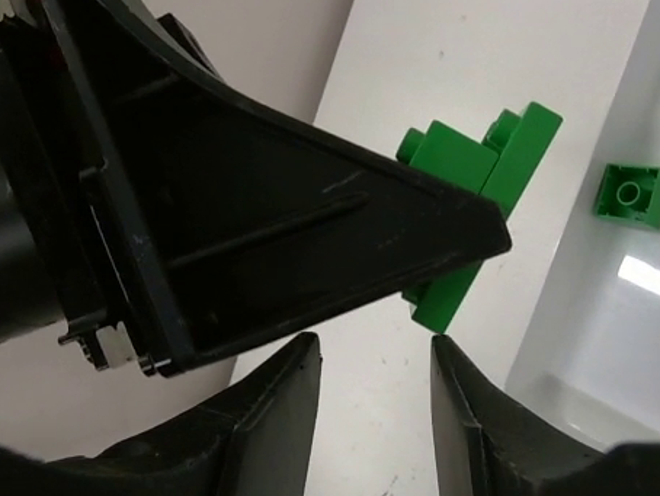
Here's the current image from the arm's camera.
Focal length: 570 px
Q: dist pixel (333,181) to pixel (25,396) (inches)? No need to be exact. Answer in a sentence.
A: It comes to 21 inches.
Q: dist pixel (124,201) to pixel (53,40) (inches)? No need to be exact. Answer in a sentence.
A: It comes to 2 inches.
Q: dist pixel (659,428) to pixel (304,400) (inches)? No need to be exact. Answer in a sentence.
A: It comes to 10 inches.
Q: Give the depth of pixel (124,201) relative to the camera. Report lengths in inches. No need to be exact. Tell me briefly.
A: About 5 inches from the camera.
